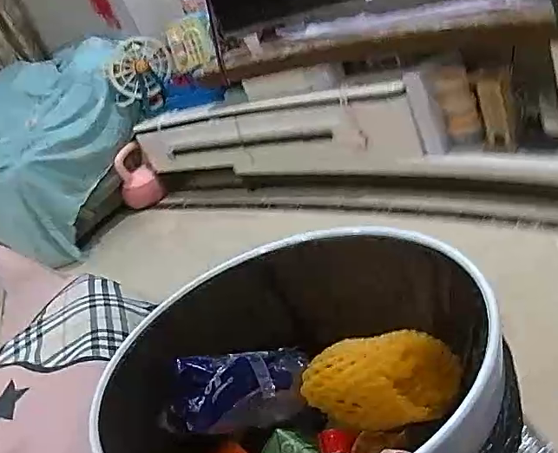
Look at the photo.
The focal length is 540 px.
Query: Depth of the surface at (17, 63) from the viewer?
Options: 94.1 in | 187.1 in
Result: 94.1 in
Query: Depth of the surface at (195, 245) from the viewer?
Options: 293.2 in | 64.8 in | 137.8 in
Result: 64.8 in
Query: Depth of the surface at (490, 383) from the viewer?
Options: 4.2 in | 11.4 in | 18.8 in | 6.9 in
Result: 6.9 in
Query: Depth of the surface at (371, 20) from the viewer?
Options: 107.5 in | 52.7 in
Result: 52.7 in
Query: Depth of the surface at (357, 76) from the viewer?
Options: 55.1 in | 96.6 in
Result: 55.1 in
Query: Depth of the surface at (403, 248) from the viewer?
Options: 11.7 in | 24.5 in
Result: 11.7 in
